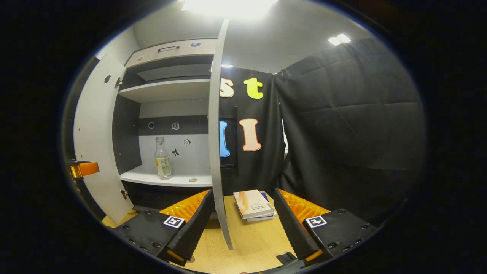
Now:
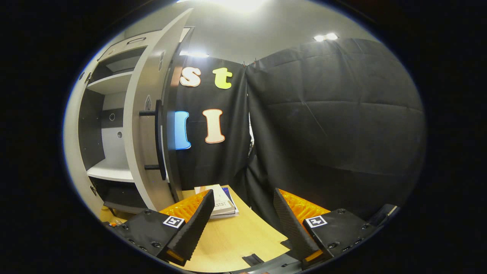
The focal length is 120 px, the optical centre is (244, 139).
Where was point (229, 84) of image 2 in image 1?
[260, 94]
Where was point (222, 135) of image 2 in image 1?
[258, 143]
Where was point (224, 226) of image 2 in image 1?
[261, 228]
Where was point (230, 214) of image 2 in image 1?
[267, 217]
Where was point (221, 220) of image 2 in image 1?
[259, 222]
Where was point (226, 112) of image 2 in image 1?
[261, 121]
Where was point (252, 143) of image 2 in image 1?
[286, 150]
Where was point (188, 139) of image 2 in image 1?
[227, 148]
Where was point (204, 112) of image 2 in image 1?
[241, 122]
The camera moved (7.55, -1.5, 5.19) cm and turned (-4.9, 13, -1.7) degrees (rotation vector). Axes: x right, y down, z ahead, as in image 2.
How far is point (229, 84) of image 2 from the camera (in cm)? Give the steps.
Match in image 1: (260, 94)
Lens distortion: too large to triangulate
Depth by eye ≈ 106.2 cm
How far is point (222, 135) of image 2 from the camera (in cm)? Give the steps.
Match in image 1: (258, 143)
Lens distortion: small
With the camera's turn undone = (258, 143) rotated by (4.9, -13, 1.7) degrees = (231, 133)
Disparity in x = 231 − 222 = 9 px, too small to triangulate
Depth by eye ≈ 103.7 cm
